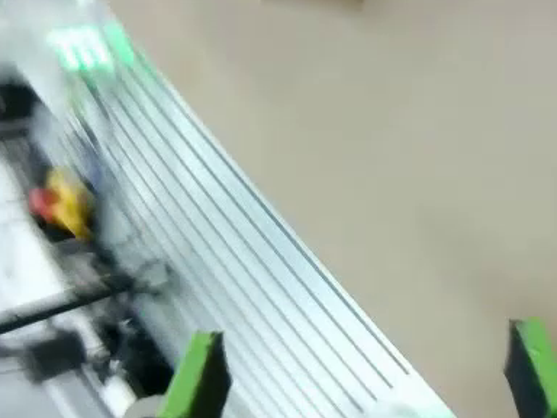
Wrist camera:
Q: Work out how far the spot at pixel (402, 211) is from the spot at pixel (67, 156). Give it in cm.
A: About 77.8 centimeters
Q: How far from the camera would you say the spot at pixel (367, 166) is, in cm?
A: About 31.7 centimeters
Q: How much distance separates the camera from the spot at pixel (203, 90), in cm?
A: About 41.1 centimeters
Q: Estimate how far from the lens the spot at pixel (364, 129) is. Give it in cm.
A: About 31.2 centimeters
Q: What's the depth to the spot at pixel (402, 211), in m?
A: About 0.306 meters
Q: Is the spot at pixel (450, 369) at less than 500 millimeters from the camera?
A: Yes
